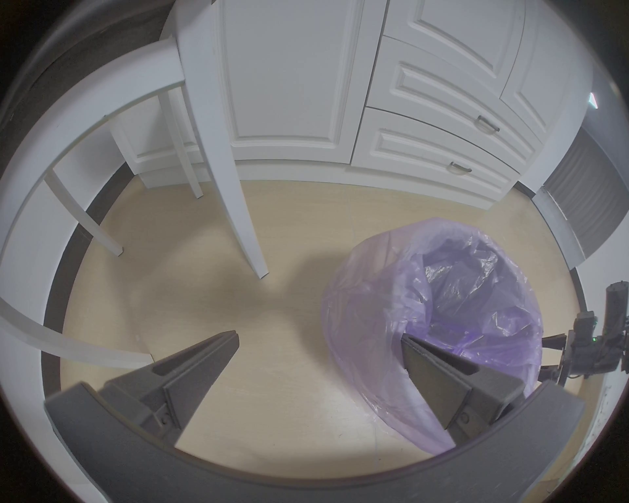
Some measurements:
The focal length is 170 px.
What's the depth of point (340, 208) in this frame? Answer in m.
Its depth is about 0.494m.

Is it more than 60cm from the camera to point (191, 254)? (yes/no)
no

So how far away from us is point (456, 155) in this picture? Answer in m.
Close to 0.404m.

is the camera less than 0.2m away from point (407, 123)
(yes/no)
no

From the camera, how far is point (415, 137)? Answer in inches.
Looks like 15.0in.

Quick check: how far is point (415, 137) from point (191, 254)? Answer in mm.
The distance is about 687mm.

